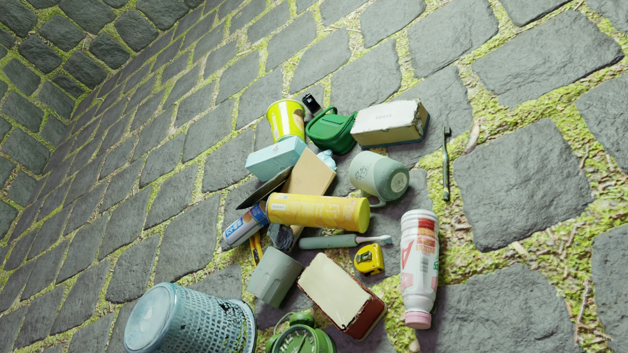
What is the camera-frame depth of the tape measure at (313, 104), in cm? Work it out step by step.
Edge pixels: (305, 95), (318, 113)
Real size across the line of sight ≈ 6.4 cm
Size in pixels = √((318 - 305)² + (113 - 95)²) = 22 px
Focal length ≈ 450 px
Distance from the camera = focal length · real size / size in pixels = 450 · 6.4 / 22 = 130.9 cm
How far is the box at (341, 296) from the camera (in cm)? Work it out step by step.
Edge pixels: (305, 267), (374, 327)
Real size across the line of sight ≈ 16.8 cm
Size in pixels = √((374 - 305)² + (327 - 267)²) = 91 px
Distance from the camera = focal length · real size / size in pixels = 450 · 16.8 / 91 = 83.1 cm
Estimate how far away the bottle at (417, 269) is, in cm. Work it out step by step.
Edge pixels: (419, 209), (419, 329)
Real size across the line of sight ≈ 20.4 cm
Size in pixels = 329 - 209 = 120 px
Distance from the camera = focal length · real size / size in pixels = 450 · 20.4 / 120 = 76.5 cm
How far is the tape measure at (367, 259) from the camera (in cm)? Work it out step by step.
Edge pixels: (365, 245), (373, 275)
Real size across the line of sight ≈ 5.9 cm
Size in pixels = √((373 - 365)² + (275 - 245)²) = 31 px
Distance from the camera = focal length · real size / size in pixels = 450 · 5.9 / 31 = 85.6 cm
